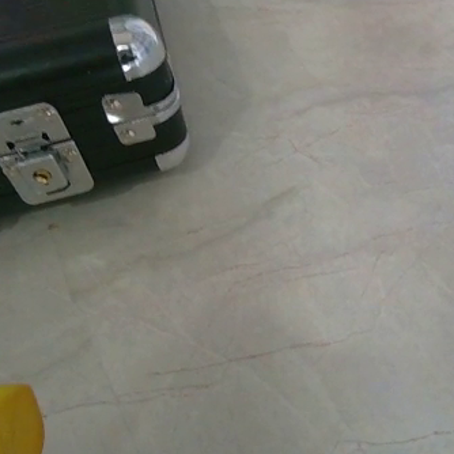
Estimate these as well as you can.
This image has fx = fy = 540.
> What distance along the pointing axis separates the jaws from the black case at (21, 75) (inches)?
About 4.2 in
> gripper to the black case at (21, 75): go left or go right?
Left
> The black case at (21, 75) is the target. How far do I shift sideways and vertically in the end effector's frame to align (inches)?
Left 3.6 in / up 1.4 in
